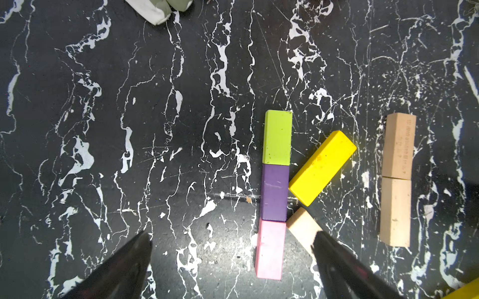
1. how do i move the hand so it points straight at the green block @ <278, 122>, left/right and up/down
Roughly 5.2 cm right and 2.2 cm up.
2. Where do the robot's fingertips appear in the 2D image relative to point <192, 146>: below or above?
In the 2D image, the robot's fingertips are below point <192, 146>.
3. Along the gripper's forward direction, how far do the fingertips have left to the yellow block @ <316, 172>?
10.1 cm more.
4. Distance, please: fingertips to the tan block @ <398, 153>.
23.2 cm in a straight line.
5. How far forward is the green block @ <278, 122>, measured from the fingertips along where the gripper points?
Looks like 12.6 cm.
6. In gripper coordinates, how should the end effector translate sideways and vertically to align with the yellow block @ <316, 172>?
You'd move 9.7 cm right and 2.7 cm down.
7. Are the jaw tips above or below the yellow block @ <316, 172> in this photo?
In the photo, the jaw tips are below the yellow block @ <316, 172>.
